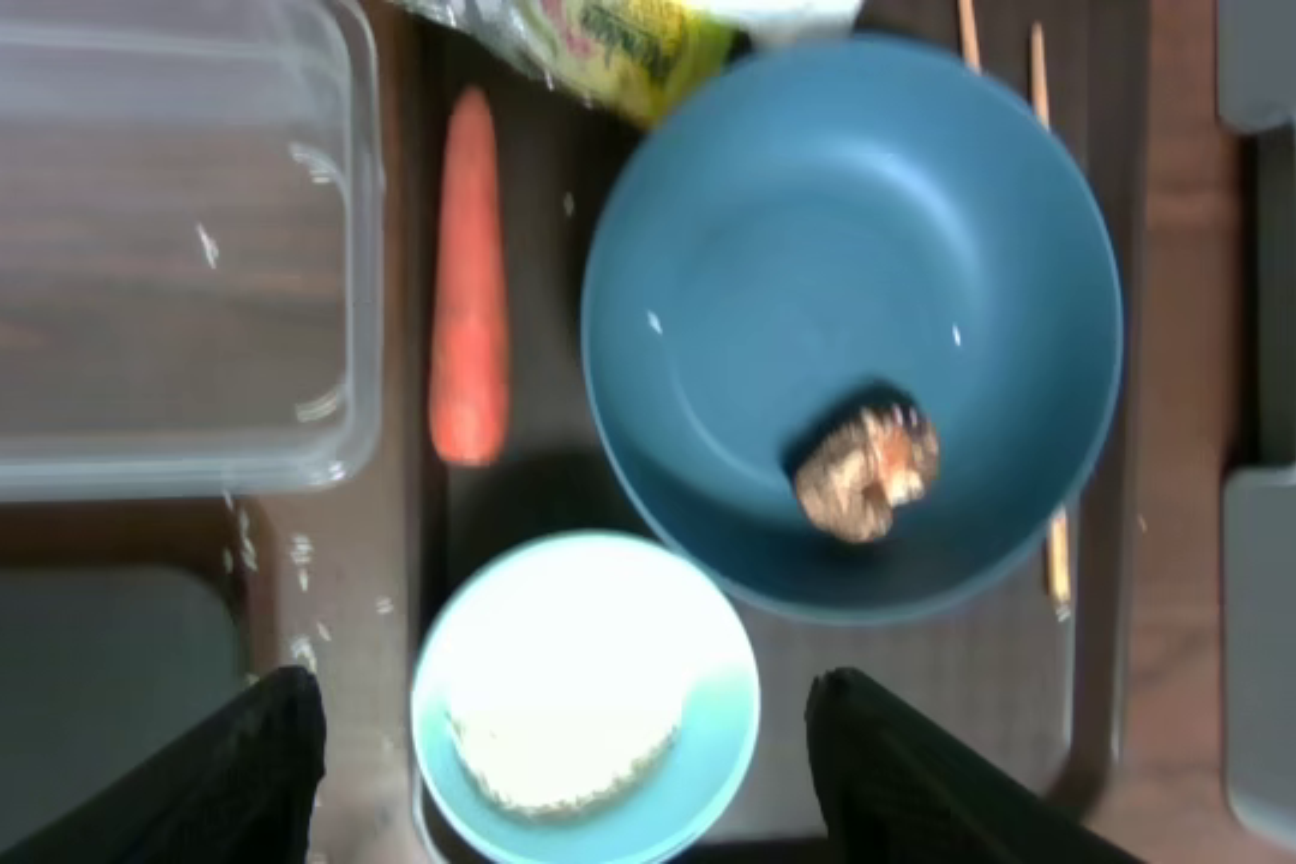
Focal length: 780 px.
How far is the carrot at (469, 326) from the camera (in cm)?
28.4
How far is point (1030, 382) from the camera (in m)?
0.305
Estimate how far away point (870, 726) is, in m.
0.080
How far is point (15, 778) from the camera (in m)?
0.285
